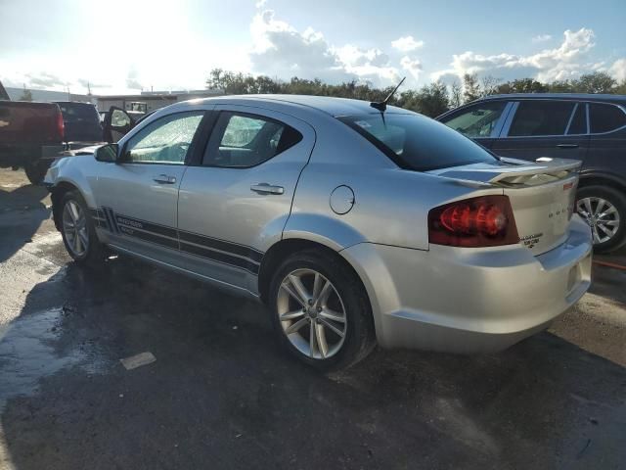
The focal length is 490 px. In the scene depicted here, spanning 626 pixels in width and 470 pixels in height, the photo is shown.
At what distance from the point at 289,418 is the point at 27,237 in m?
4.95

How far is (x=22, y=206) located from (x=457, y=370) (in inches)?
299

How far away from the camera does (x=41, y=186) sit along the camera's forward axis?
33.4 ft

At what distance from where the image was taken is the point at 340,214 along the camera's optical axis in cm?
274

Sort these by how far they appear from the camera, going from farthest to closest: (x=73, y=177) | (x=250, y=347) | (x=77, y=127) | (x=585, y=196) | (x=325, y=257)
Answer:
(x=77, y=127) → (x=585, y=196) → (x=73, y=177) → (x=250, y=347) → (x=325, y=257)

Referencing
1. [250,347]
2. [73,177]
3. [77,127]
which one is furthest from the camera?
[77,127]

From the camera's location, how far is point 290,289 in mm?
3076

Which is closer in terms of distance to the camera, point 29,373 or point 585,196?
point 29,373

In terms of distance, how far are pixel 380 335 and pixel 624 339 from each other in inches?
81.0

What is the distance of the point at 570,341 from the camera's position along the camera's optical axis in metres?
3.51

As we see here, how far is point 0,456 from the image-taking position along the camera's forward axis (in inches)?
88.9

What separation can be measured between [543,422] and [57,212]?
4.75 metres

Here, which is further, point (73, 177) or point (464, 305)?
point (73, 177)

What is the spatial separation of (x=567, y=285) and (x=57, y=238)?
5670mm

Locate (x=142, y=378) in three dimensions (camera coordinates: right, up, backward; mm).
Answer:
(-1016, -853, -2934)

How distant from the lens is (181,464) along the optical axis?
7.34 ft

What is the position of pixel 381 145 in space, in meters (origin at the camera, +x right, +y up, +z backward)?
(0.40, 0.52, -2.88)

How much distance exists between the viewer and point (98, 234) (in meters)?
4.62

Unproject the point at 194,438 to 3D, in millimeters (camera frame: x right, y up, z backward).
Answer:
(-581, -993, -2410)

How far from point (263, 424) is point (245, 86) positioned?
223ft

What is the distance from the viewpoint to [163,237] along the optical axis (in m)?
3.85

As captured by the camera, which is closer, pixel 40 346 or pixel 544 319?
pixel 544 319

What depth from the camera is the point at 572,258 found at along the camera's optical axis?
2789mm
